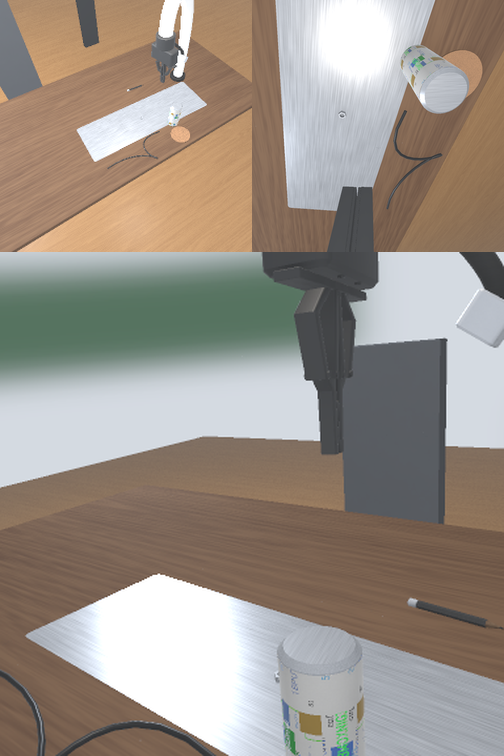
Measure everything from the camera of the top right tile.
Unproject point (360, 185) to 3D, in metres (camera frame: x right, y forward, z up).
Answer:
(-0.045, 0.466, -0.153)

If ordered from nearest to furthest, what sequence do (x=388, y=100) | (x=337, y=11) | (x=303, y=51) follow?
(x=337, y=11) < (x=303, y=51) < (x=388, y=100)

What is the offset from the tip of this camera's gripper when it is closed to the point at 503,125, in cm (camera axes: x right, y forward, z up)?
(88.3, 113.7, 4.5)

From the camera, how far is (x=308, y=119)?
1.143 feet

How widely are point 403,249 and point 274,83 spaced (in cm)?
252.7

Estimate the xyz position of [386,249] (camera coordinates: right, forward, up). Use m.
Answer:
(0.030, 0.677, -0.462)

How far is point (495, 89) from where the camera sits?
109.2cm

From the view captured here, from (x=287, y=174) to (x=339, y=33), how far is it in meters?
0.337

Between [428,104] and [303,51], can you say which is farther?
[303,51]

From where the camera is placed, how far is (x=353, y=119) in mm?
356

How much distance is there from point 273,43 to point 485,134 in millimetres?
1383

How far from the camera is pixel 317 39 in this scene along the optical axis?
27.4cm

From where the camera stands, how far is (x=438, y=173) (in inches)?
58.32

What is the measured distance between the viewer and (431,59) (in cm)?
20.9

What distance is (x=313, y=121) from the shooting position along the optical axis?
1.156 ft

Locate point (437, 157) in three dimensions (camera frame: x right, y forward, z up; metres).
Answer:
(0.143, 0.430, -0.076)

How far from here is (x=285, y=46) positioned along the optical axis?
27.6 cm

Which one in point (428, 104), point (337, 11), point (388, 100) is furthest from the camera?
point (388, 100)

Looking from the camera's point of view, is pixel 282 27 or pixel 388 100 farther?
pixel 388 100

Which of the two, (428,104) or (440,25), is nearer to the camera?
(428,104)

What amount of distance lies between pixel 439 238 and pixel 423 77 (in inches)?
96.44

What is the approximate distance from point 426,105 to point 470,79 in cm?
17.7

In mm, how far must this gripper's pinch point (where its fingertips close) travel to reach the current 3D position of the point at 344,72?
238

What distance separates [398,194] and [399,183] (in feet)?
0.169

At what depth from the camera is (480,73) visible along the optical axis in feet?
1.039

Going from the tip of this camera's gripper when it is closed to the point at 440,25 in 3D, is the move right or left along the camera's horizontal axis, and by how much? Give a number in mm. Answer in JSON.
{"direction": "right", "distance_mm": 108}
